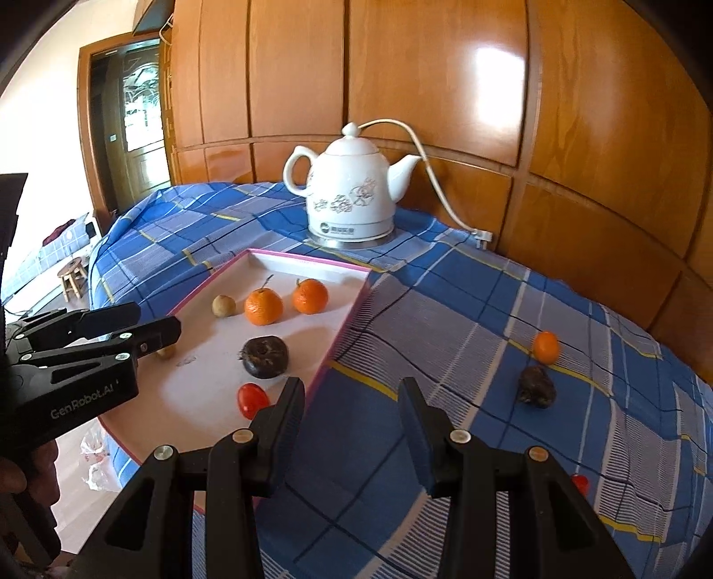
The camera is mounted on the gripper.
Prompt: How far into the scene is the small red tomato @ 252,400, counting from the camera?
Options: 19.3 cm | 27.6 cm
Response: 19.3 cm

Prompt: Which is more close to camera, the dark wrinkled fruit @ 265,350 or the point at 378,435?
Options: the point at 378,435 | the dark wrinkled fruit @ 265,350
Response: the point at 378,435

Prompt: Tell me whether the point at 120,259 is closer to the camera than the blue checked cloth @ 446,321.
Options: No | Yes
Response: No

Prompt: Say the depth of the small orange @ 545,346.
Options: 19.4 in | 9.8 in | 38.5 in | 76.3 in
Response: 9.8 in

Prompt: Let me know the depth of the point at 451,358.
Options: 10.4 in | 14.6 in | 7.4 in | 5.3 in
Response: 10.4 in

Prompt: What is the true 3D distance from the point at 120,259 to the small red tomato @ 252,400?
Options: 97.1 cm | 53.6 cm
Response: 53.6 cm

